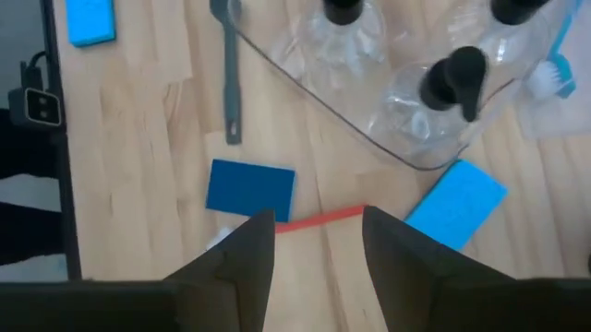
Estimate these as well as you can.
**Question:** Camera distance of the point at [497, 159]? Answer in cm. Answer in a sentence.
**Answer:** The point at [497, 159] lies at roughly 34.4 cm from the camera.

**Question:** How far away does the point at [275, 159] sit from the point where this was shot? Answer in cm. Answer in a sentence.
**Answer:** In this image, the depth of the point at [275, 159] is roughly 37.7 cm.

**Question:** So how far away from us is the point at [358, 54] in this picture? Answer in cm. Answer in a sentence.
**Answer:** Measured from the camera, the point at [358, 54] is 37.2 cm away.

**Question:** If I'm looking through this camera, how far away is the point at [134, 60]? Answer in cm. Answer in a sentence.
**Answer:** The image puts the point at [134, 60] at a depth of 41.1 cm.

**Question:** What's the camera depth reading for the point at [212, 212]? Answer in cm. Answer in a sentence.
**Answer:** The camera sees the point at [212, 212] at a depth of 38.3 cm.

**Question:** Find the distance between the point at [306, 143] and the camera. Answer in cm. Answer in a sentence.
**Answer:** The estimated depth of the point at [306, 143] from the camera is 37.3 cm.

